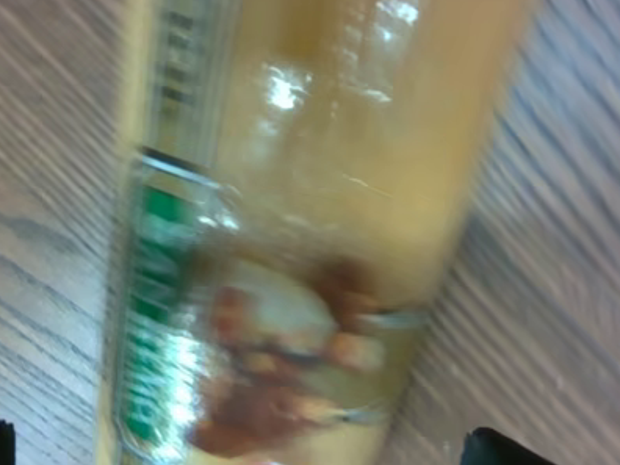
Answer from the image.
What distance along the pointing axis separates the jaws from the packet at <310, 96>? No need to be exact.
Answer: Approximately 3 cm
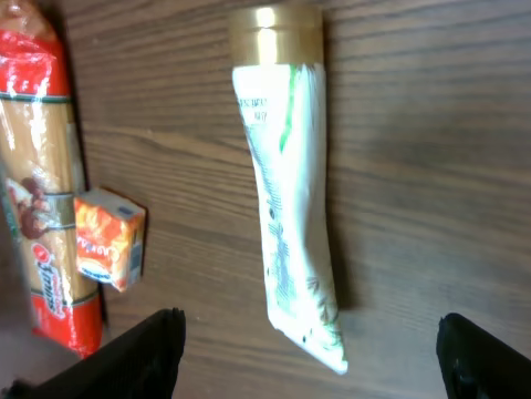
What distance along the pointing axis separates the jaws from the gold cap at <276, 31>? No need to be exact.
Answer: Approximately 11 cm
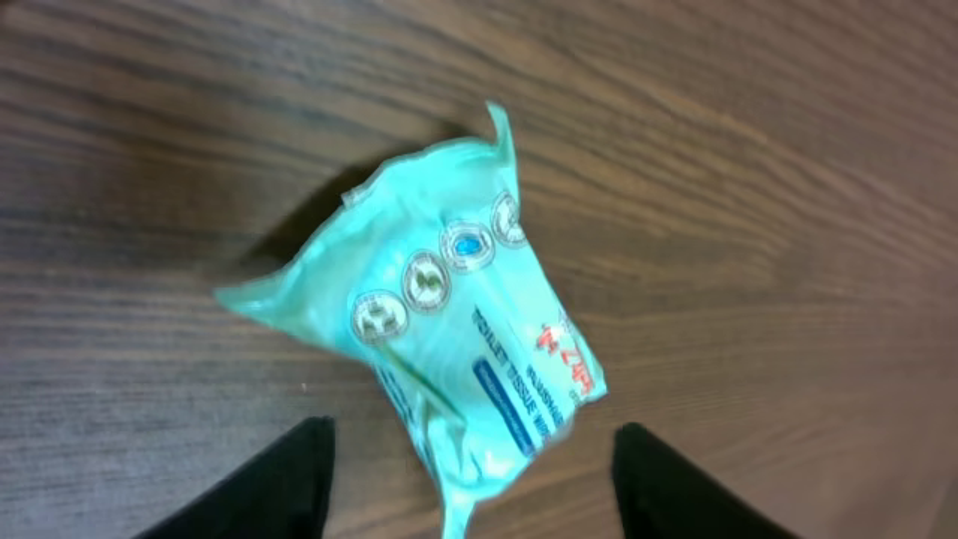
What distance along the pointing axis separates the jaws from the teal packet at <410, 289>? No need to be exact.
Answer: Approximately 3 cm
